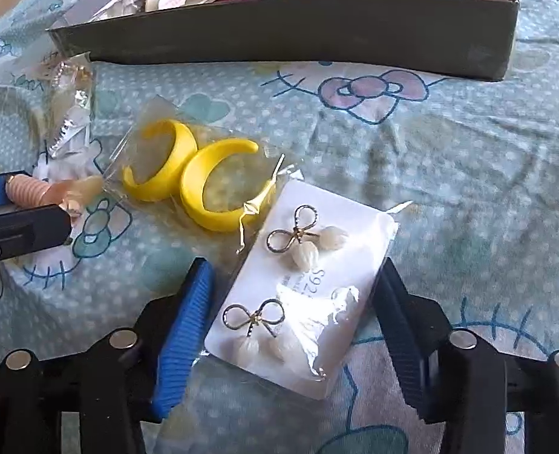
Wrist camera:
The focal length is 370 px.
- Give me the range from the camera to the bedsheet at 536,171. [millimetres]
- Close to 113 mm.
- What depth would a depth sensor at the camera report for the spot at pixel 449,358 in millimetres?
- It's roughly 74 mm from the lens.
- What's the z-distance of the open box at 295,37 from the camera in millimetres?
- Roughly 160 mm from the viewpoint.
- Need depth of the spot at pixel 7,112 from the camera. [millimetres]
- 227 mm or so.
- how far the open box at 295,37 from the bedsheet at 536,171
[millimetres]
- I get 123 mm.
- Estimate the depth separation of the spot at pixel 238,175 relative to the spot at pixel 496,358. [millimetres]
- 74 mm farther.
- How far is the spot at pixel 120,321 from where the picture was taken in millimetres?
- I'd estimate 124 mm.
